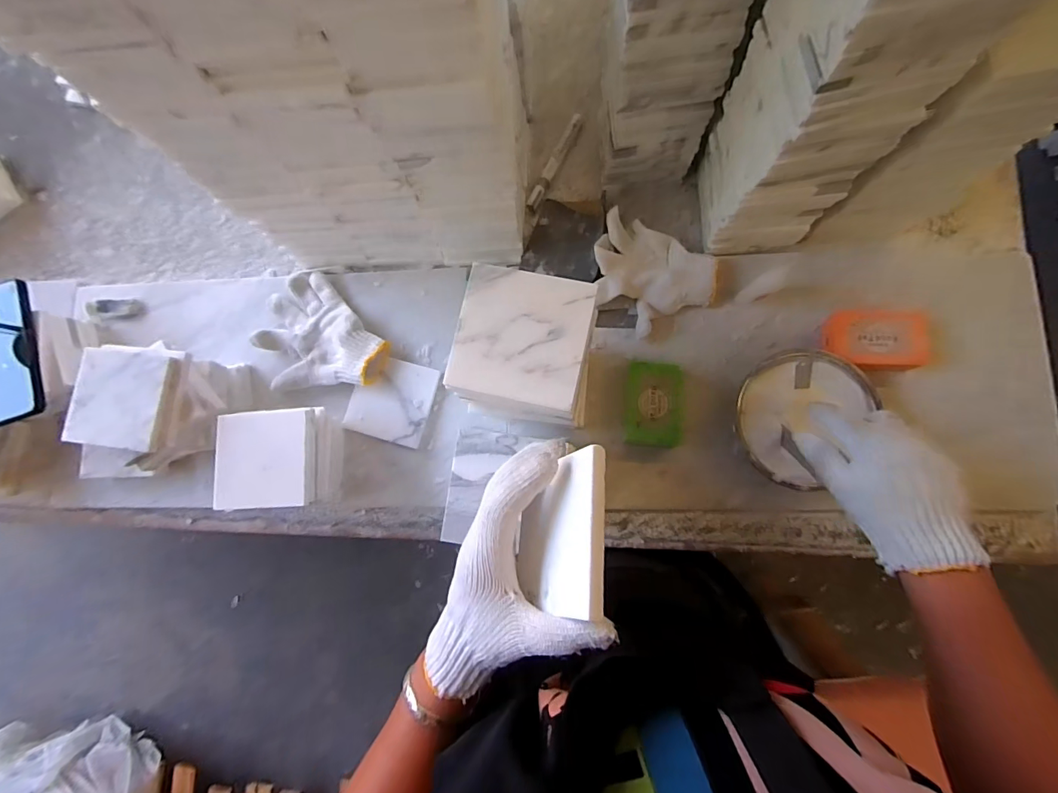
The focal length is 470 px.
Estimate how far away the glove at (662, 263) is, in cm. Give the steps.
Edges: (594, 243), (709, 304)
Real span ≈ 15.8 cm
Apparent span = √((709 − 594)² + (304 − 243)²) = 130 px
Distance from the camera = focal length × real span / apparent span = 470 × 15.8 / 130 = 57.1 cm
